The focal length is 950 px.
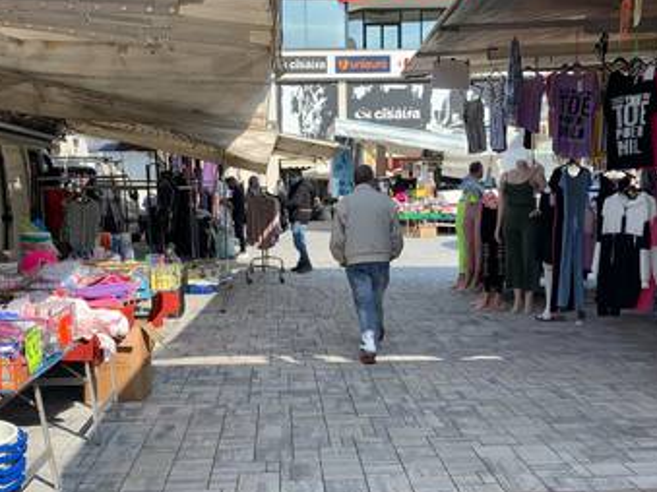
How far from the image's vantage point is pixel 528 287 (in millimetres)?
10910

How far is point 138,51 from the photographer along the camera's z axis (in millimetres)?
8138

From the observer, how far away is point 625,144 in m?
8.93

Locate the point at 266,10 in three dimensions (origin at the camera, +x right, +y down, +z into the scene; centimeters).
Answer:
(-40, -152, 627)

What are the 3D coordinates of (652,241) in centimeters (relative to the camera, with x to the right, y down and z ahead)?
(305, -4, 900)

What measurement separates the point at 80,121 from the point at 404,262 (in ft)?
27.3

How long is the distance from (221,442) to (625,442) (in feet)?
7.79

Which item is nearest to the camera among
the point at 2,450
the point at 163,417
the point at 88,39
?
the point at 2,450

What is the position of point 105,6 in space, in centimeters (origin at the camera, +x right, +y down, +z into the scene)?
(-148, -158, 644)

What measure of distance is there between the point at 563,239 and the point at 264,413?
195 inches

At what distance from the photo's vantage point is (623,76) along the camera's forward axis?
29.6ft

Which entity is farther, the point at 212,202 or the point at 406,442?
the point at 212,202

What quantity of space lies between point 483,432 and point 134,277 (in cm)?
339

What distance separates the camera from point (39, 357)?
469 cm

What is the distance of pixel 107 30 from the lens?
7.17m

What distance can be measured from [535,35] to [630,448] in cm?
613

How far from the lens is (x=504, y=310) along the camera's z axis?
11.4 metres

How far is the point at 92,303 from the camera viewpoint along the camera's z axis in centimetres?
665

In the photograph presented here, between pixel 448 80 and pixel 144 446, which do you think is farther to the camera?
pixel 448 80

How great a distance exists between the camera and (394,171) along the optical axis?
130 ft

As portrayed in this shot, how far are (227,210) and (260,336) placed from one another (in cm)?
1065

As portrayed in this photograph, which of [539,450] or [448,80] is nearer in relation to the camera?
[539,450]

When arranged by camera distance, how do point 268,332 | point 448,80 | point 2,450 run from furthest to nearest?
point 448,80
point 268,332
point 2,450
